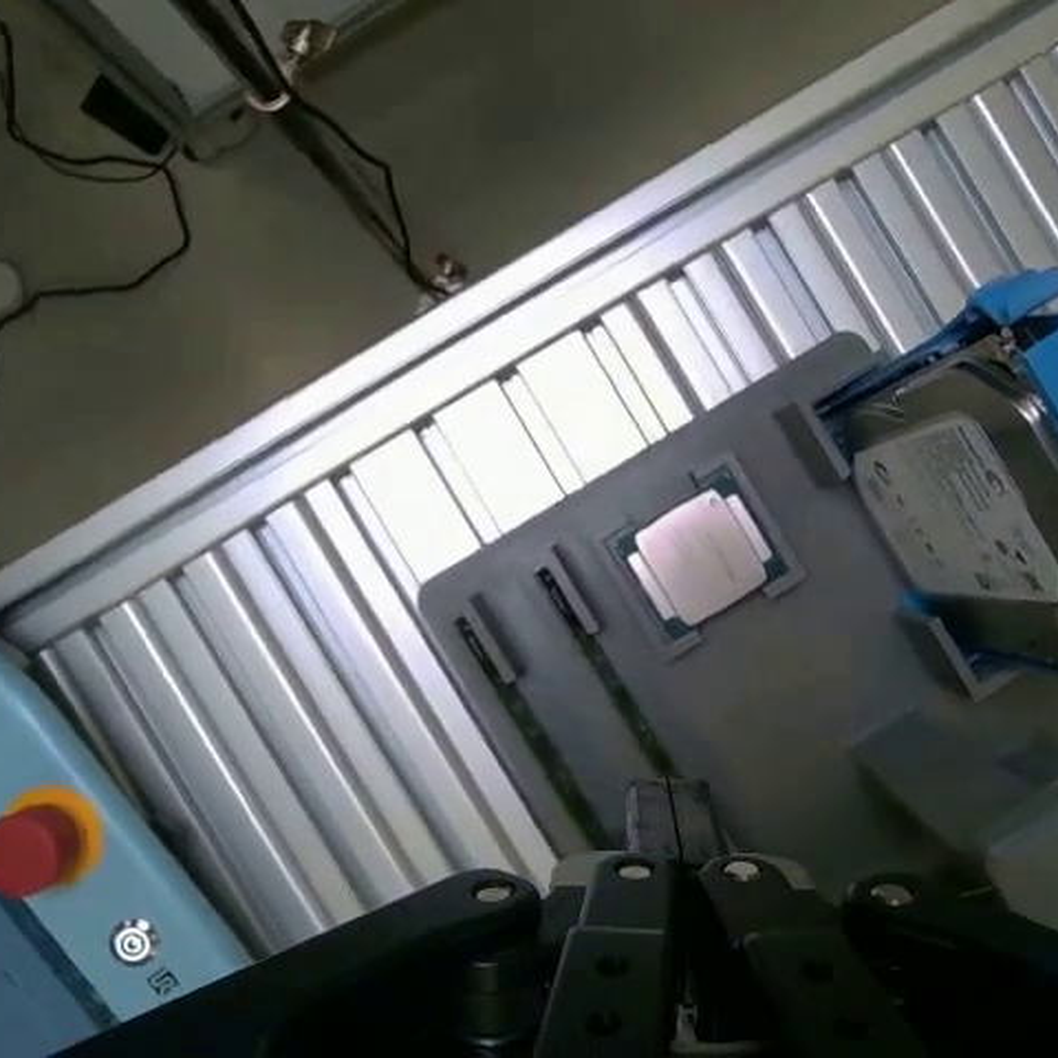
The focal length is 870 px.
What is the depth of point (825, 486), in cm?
34.4
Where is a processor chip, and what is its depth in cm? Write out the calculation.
Location: (697, 554)
Opposite edges: (647, 590), (754, 526)
Apparent size = √((754 - 647)² + (590 - 526)²) = 125 px
Real size ≈ 4.8 cm
Distance from the camera = focal length · real size / apparent size = 870 · 4.8 / 125 = 33.4 cm
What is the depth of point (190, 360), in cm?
120.8
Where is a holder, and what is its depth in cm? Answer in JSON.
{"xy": [825, 706], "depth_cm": 34.4}
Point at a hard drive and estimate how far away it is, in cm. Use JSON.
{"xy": [1001, 519], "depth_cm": 23.9}
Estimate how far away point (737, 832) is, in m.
0.34
